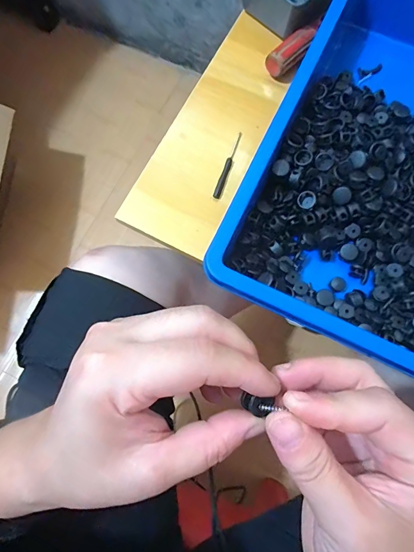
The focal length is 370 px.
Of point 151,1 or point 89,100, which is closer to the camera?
point 151,1

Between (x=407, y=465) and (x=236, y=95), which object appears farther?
(x=236, y=95)

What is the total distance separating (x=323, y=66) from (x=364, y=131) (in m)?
0.108

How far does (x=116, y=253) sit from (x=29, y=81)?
0.908 metres

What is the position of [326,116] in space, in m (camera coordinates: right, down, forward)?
(0.114, -0.153, 0.349)

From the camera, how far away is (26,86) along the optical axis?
3.391ft

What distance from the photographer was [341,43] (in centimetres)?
40.6

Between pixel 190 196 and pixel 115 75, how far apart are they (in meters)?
0.794

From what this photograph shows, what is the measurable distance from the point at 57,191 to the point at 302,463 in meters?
0.921

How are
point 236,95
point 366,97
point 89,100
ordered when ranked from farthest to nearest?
1. point 89,100
2. point 236,95
3. point 366,97

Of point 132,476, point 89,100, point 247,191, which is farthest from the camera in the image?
point 89,100

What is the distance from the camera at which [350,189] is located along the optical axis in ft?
1.084

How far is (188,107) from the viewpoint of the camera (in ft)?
1.314

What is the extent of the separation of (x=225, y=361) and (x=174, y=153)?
300mm

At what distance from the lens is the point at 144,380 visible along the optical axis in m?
0.137

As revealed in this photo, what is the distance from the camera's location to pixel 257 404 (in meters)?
0.164

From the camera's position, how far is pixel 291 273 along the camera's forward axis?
0.337 meters

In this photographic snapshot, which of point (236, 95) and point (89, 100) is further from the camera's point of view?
point (89, 100)

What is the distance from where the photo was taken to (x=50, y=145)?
3.116ft

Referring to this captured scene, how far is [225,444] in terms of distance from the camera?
0.157m

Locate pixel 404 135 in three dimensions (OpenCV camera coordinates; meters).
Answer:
(0.193, -0.137, 0.356)

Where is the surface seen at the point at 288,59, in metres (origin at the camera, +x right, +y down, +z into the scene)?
(0.085, -0.226, 0.382)
